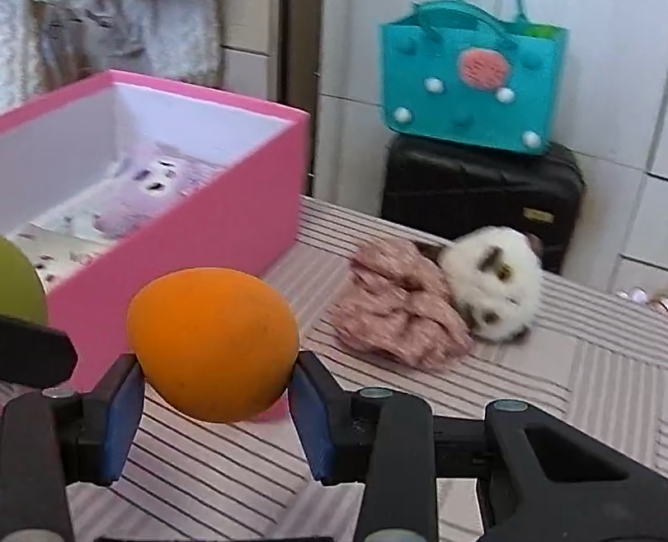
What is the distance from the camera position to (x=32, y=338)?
0.149 m

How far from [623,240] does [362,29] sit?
69.2 centimetres

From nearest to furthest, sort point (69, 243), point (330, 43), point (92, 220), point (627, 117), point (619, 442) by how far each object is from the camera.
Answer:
point (619, 442)
point (69, 243)
point (92, 220)
point (627, 117)
point (330, 43)

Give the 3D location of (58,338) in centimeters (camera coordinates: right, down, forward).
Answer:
(-7.4, 2.0, 15.6)

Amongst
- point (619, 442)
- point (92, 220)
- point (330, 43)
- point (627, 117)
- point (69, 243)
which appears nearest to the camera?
point (619, 442)

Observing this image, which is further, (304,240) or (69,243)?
(304,240)

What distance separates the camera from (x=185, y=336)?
0.429ft

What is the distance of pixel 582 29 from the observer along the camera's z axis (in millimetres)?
1014

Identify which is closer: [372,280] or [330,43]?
[372,280]

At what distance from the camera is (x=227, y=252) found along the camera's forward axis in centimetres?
40.2

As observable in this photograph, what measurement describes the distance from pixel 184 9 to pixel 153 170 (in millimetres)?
992

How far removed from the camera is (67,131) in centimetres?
48.9

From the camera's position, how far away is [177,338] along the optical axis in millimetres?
131

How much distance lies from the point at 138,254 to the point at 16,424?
0.777ft

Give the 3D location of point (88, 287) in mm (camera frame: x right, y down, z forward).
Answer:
(-117, 9, 279)

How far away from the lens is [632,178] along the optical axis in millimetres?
1119

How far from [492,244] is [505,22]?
0.789 meters

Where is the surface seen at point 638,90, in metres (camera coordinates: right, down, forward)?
(0.591, -0.322, 1.029)

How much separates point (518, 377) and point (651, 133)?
2.897 ft

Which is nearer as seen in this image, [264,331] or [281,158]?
[264,331]

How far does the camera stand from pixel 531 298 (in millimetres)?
404

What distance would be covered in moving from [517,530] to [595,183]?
4.018ft

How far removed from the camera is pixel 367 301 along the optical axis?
414mm
